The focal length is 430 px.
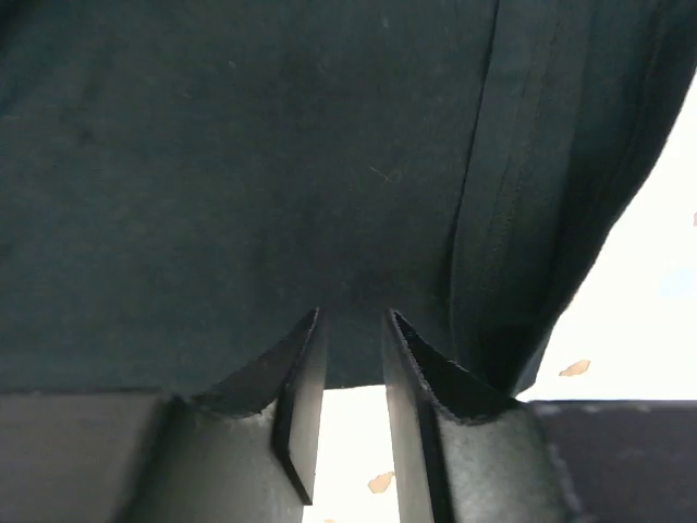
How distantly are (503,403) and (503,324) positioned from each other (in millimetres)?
109

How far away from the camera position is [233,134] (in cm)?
14.6

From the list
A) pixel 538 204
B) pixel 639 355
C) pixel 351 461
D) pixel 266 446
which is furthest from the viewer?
pixel 351 461

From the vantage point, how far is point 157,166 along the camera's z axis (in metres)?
0.149

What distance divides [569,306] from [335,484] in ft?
0.493

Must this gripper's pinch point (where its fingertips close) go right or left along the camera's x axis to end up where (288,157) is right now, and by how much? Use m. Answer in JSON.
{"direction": "left", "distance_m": 0.023}

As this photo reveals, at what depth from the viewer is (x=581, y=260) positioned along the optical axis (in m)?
0.159

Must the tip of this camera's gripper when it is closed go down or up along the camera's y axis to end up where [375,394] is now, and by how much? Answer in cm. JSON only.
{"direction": "down", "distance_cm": 4.1}

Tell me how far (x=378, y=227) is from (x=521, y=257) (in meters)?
0.056

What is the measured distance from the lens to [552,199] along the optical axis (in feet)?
0.509

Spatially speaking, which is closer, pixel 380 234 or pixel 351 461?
pixel 380 234

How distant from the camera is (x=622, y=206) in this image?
0.151 m

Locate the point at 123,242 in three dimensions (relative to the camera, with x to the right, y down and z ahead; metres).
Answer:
(-0.088, -0.010, 0.159)

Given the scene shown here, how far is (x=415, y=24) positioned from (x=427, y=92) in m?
0.020

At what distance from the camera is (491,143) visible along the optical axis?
5.82 inches

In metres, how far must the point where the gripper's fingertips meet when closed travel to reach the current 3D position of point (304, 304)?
0.032

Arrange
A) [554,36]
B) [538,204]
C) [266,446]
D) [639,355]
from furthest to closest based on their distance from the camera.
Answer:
[639,355] > [538,204] > [554,36] > [266,446]

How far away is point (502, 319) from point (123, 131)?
157 mm

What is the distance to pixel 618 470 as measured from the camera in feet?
0.100

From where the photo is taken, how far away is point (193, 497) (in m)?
0.041

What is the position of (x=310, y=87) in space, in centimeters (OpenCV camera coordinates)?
(-1.5, -5.9, 14.1)

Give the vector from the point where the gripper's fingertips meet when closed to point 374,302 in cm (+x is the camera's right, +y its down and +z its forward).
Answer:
(0.8, -0.4, 2.6)

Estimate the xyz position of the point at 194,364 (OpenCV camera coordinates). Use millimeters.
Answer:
(-69, 40, 180)

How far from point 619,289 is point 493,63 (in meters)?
0.106

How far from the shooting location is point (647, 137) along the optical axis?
0.143 m

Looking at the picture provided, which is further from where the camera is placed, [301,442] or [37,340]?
[37,340]

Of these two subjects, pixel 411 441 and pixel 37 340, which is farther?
pixel 37 340
